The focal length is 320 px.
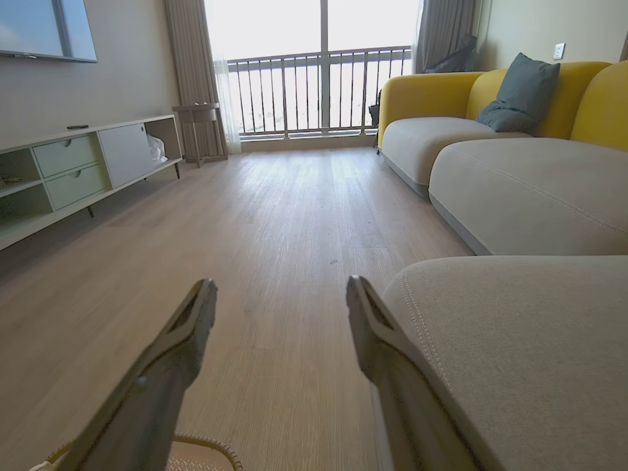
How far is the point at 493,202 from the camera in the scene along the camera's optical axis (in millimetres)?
1021

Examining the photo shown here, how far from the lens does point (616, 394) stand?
0.266 meters

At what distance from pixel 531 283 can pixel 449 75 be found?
234.8 cm

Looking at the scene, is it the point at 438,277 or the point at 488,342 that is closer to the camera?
the point at 488,342

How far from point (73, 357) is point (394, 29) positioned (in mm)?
3491

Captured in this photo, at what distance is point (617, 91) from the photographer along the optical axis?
3.970 ft

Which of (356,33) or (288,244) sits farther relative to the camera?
(356,33)

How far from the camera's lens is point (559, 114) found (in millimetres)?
1434

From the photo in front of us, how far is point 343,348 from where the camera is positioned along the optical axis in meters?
0.814

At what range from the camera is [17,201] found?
1.250 m

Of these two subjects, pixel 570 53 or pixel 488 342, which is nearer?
pixel 488 342

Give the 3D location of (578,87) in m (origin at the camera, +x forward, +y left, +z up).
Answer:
(1.378, -1.061, 0.597)

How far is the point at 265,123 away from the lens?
135.84 inches

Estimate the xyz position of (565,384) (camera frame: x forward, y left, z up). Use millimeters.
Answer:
(281, -205, -122)

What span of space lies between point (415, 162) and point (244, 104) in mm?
2320

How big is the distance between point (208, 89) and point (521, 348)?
332.9cm

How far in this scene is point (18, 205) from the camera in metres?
1.259

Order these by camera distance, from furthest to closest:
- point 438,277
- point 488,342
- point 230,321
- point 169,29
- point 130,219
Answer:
1. point 169,29
2. point 130,219
3. point 230,321
4. point 438,277
5. point 488,342

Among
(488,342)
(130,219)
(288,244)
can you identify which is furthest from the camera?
(130,219)

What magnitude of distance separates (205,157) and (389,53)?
2014 millimetres

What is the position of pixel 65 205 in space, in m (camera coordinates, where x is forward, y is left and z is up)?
(1.331, 1.120, 0.137)

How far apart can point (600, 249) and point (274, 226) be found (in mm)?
1132

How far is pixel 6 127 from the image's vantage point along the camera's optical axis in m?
1.346
